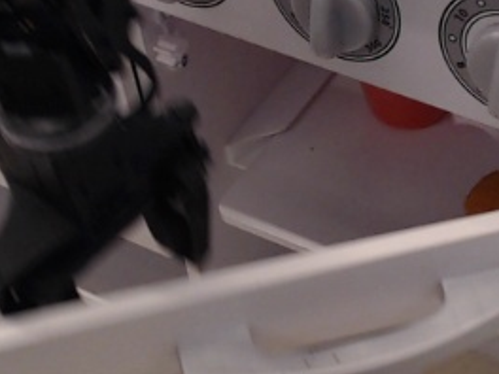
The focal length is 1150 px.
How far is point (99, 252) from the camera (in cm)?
42.7
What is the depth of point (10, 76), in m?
0.36
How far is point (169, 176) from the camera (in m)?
0.44
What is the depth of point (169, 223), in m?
0.46
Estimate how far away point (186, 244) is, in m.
0.47
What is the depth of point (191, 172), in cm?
43.7
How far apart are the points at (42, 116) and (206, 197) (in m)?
0.09
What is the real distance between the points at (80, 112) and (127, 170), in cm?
4.5
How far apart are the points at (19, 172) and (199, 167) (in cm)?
6.6
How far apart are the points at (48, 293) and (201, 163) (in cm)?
7.6
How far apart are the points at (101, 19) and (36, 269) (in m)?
0.10
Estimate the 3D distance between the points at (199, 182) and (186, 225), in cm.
2.2
